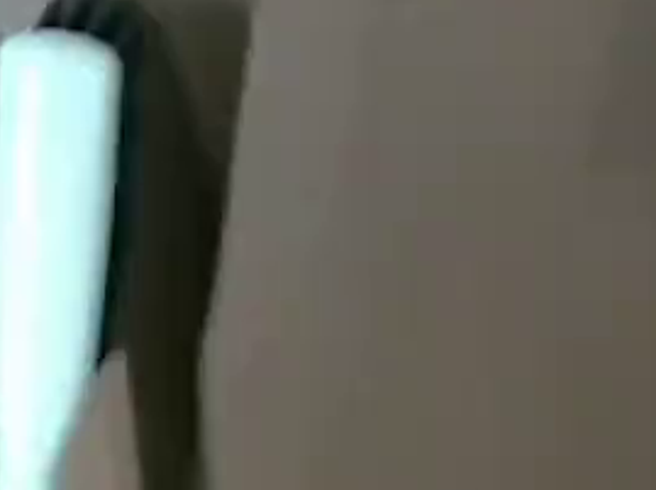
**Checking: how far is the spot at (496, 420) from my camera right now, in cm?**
39

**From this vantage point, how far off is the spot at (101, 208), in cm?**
30

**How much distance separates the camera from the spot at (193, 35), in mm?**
324

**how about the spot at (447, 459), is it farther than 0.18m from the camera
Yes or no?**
yes

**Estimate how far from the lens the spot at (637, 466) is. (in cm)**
40

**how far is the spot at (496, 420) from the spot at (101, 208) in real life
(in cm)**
18

